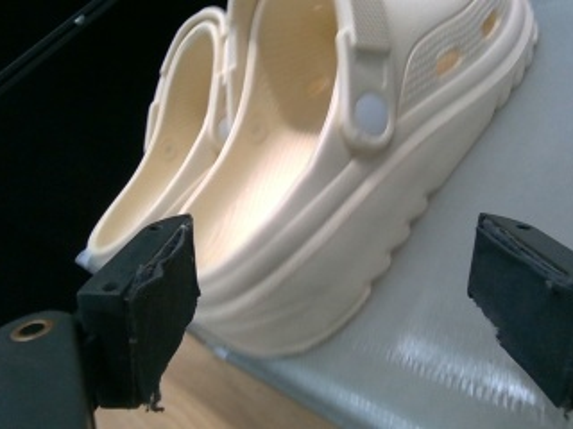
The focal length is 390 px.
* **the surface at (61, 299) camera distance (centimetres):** 119.8
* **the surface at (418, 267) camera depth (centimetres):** 16.0
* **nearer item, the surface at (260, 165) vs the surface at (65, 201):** surface at (260, 165)
